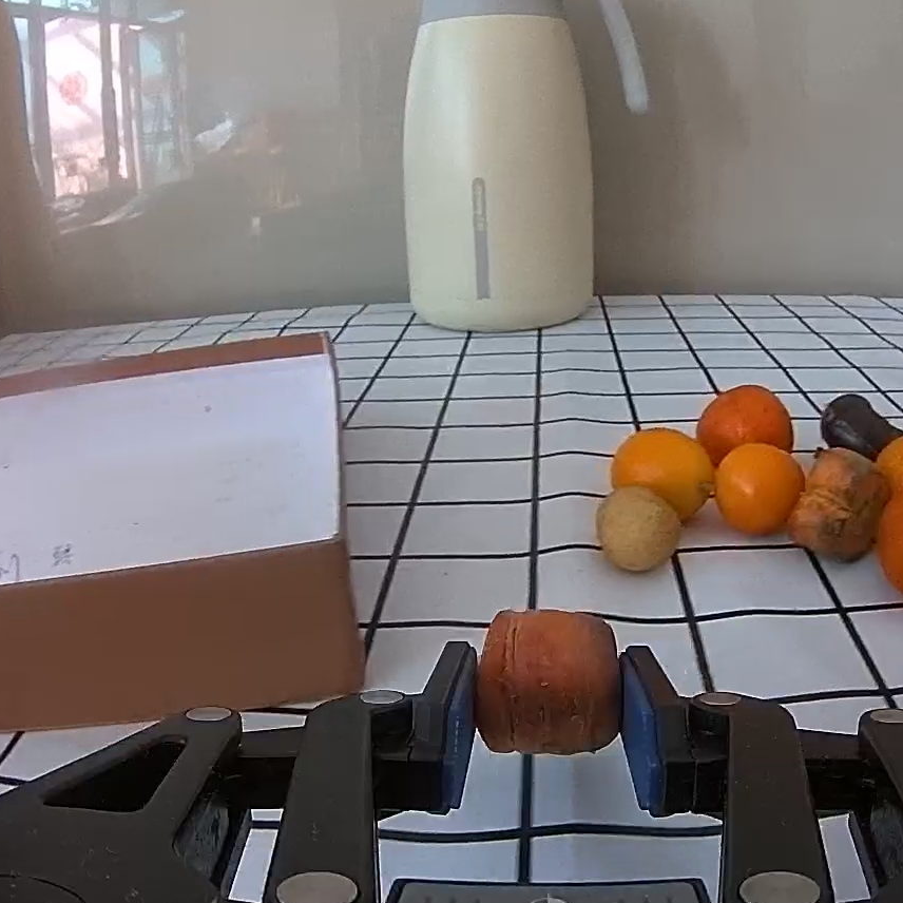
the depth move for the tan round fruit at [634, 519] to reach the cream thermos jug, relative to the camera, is farther
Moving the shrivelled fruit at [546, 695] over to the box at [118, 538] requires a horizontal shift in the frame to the left.
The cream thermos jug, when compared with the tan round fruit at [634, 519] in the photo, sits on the left.
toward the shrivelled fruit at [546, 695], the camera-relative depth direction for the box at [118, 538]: closer
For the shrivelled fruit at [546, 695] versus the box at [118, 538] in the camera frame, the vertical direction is down.
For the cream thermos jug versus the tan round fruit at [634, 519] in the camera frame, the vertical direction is up.
